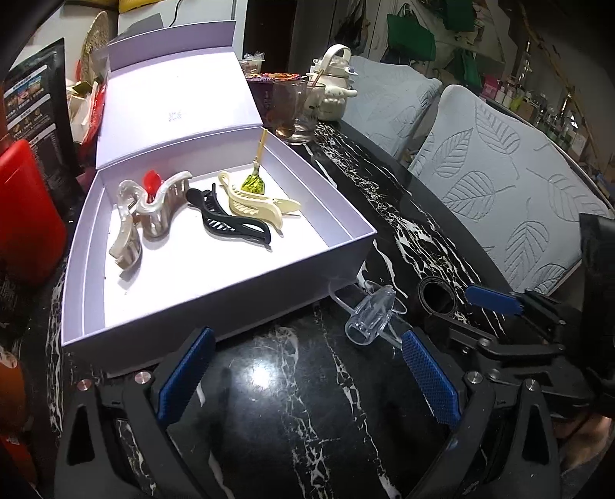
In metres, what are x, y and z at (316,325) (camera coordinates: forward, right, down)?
(0.171, 0.008, 0.049)

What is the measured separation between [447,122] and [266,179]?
399 mm

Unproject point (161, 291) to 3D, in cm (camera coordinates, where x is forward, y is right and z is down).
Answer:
(16.6, -11.8, 2.6)

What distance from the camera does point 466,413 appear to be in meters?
0.05

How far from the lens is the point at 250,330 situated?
0.530 ft

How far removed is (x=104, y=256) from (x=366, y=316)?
24.7 cm

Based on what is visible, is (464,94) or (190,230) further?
(464,94)

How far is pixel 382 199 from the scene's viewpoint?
0.29m

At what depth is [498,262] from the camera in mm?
329

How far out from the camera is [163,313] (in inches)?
4.06

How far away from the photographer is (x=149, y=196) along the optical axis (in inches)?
7.52

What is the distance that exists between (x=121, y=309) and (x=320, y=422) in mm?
174

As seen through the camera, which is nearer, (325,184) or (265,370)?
(265,370)

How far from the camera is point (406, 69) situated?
550 mm

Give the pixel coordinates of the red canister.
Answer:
[27, 215]

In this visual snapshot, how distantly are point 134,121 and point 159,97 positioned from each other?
0.167 ft

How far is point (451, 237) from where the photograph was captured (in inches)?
10.44
